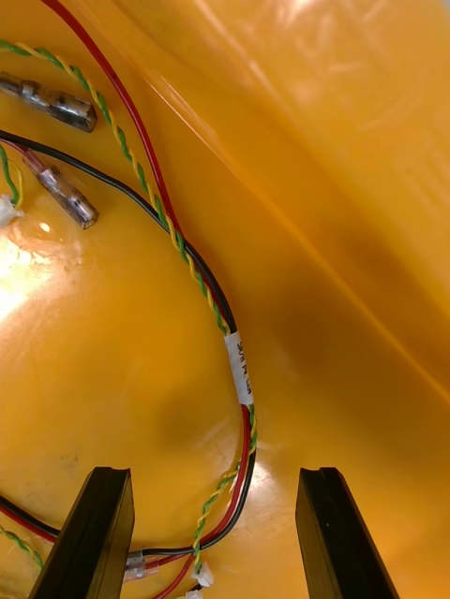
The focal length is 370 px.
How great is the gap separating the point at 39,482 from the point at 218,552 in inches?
2.78

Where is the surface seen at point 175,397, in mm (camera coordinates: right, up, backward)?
(-13, -31, -117)

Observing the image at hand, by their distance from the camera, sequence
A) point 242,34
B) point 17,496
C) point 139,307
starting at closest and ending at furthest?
point 242,34, point 139,307, point 17,496

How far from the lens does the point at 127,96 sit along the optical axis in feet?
0.286

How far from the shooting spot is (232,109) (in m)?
0.092

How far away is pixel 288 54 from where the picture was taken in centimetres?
8.9

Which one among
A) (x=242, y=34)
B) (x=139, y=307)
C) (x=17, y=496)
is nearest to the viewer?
(x=242, y=34)

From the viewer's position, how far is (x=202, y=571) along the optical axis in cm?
13.7

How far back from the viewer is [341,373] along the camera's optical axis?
11.5 centimetres

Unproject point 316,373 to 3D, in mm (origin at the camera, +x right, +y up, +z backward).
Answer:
(31, -23, -115)

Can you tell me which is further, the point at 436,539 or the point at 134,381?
the point at 436,539

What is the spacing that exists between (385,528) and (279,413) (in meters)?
0.066

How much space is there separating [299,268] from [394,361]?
4.3 cm

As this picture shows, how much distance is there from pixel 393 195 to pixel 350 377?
5.5cm

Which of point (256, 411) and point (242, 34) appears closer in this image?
point (242, 34)

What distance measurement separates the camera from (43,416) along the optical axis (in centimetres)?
11.8

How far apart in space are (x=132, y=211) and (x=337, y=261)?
57mm

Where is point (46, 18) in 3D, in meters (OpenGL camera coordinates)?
(-0.039, 0.065, -0.084)

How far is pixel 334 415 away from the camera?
4.70 inches

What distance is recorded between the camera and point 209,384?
0.115m

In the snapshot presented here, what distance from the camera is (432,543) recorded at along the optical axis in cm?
13.7

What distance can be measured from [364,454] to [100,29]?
0.144m

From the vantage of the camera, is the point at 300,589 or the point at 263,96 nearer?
the point at 263,96
